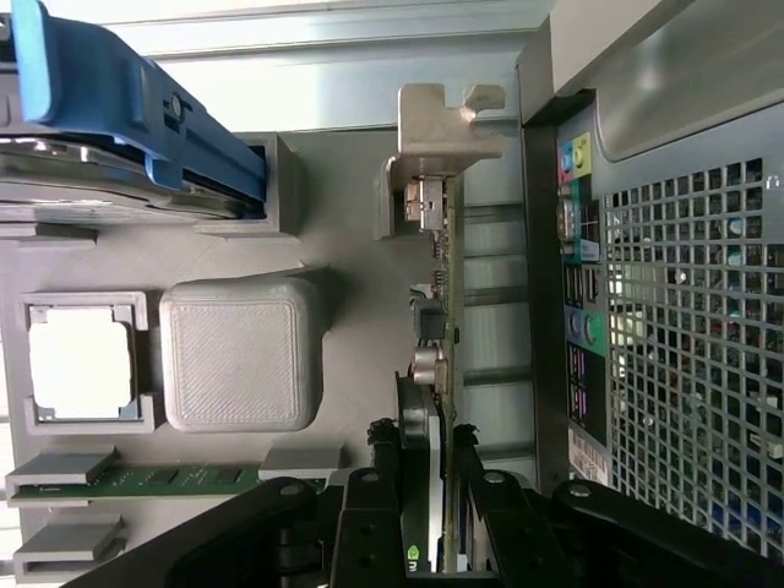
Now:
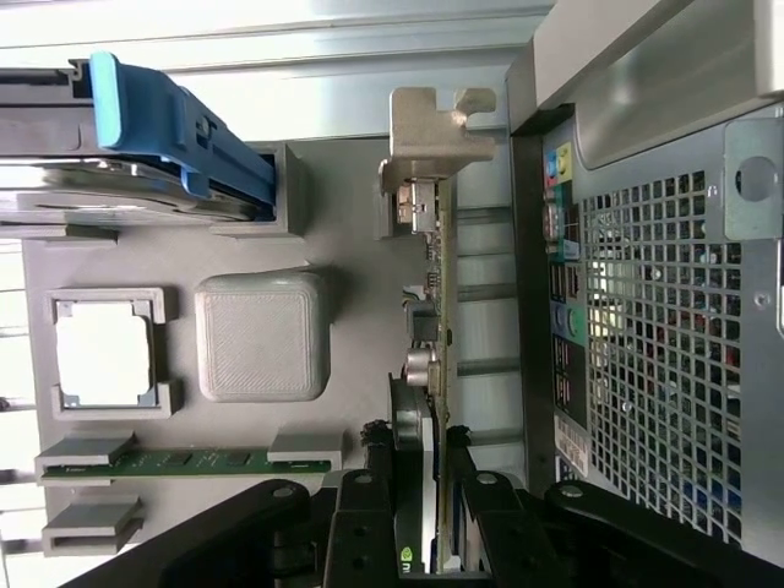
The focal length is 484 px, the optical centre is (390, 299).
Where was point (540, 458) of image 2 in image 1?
[553, 475]
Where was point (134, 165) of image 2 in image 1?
[83, 149]
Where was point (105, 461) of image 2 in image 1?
[83, 480]
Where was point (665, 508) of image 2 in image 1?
hidden
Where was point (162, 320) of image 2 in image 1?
[144, 326]
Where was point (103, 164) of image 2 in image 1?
[41, 146]
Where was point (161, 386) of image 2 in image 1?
[143, 398]
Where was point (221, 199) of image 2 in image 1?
[201, 193]
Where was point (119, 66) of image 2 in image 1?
[48, 19]
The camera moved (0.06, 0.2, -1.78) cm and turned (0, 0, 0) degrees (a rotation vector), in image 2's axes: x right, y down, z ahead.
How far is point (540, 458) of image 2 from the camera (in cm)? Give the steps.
Same point in image 1: (553, 475)
Lens distortion: small
With the camera's turn undone = (553, 475) rotated by (0, 0, 0) degrees = (553, 475)
Shift in y = 475 - 458 = 17 px
Pixels from centre = 475 - 299 = 176 px
Depth = (focal length · move down - pixels from centre · move ahead) / shift = (484 · 0.2 - 176 · (-1.78)) / 17 = (96.8 - (-313.28)) / 17 = 410.08 / 17 = 24.1 cm
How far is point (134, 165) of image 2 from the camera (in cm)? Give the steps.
Same point in image 1: (83, 149)
Lens distortion: small
With the camera's turn undone = (83, 149) rotated by (0, 0, 0) degrees = (83, 149)
Shift in x = 83 - 134 = -51 px
Pixels from centre = 83 - 390 = -307 px
Depth = (focal length · move right - pixels from centre · move ahead) / shift = (484 · 0.06 - (-307) · (-1.78)) / (-51) = (29.04 - 546.46) / (-51) = -517.42 / (-51) = 10.1 cm
